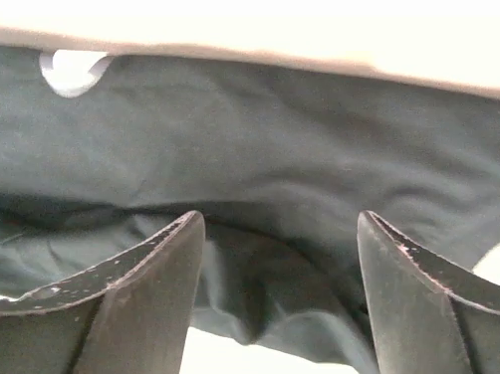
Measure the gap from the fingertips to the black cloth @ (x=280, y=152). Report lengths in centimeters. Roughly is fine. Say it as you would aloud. Five centimetres
